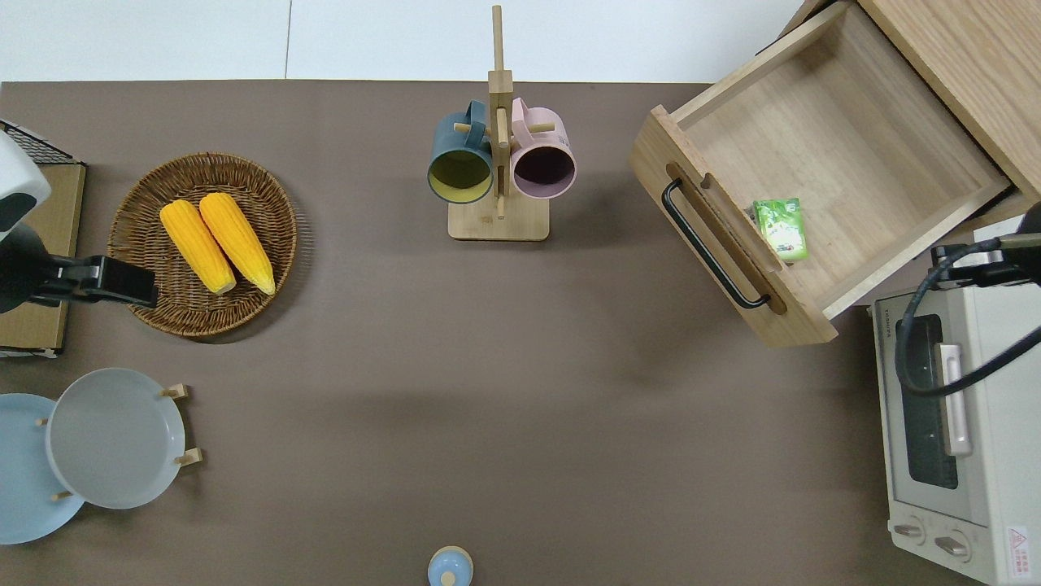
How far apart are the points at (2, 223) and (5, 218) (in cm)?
0.4
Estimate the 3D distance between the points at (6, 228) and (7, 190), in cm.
2.8
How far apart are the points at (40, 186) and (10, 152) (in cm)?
2.7
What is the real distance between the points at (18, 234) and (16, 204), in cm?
5.9
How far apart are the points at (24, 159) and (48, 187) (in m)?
0.021
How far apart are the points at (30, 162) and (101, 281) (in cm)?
10.3
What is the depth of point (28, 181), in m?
0.351
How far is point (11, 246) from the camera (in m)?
0.388
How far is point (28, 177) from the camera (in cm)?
35.2
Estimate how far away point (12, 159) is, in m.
0.353
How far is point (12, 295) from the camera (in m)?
0.398
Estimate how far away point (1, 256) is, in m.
0.380
